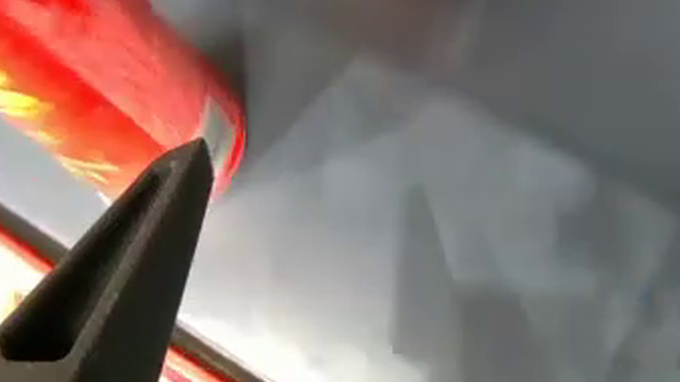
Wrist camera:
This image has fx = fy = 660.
Along the camera's viewing axis, the surface at (316, 99) is 12.1 in out.
Measured from the camera, the surface at (620, 51) is 11.8 in away.
Looking through the camera, the surface at (35, 256) is about 11.5 in away.
The surface at (594, 240) sits 10.5 in from the camera.
From the viewpoint of this photo, the surface at (530, 324) is 10.1 in away.
